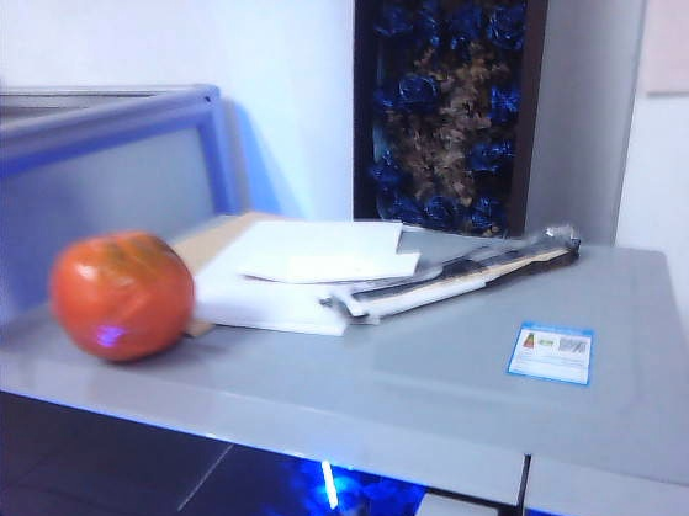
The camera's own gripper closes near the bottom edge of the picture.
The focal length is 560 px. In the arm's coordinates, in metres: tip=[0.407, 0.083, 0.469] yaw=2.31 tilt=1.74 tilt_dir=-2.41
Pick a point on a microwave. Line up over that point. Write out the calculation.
Microwave: pixel (492, 371)
Spot straight below the gripper: below the image
Error right in the image ≈ 0.056 m
Error up in the image ≈ 0.206 m
Image right, in the arm's axes = (cos(yaw), sin(yaw)) = (cos(2.31), sin(2.31)) = (-0.674, 0.739)
Image up, in the arm's axes = (-sin(yaw), cos(yaw)) = (-0.739, -0.674)
Move = error right × image right + error up × image up = 0.056 × (-0.674, 0.739) + 0.206 × (-0.739, -0.674) = (-0.190, -0.097) m
New position = tip + move = (0.407, 0.083) + (-0.190, -0.097) = (0.217, -0.014) m
Distance to move = √((-0.190)² + (-0.097)²) = 0.213 m
Lined up before moving (within 0.02 m)? 0.213 ≥ 0.02, so no
